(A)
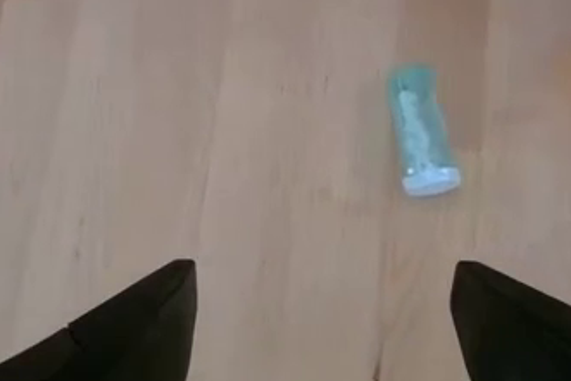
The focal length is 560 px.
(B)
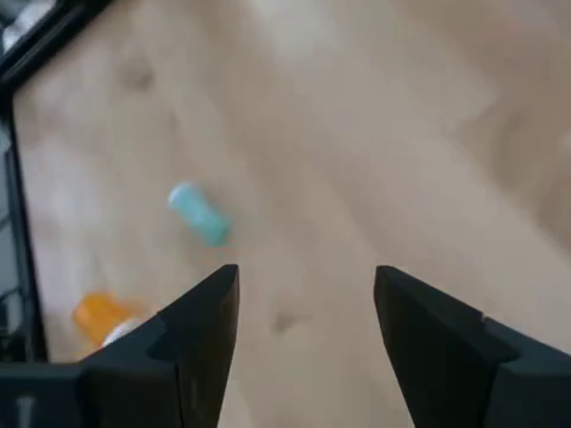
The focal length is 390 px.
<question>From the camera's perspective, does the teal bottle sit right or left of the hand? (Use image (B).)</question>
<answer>Left.</answer>
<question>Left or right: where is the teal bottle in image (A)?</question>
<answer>Right.</answer>
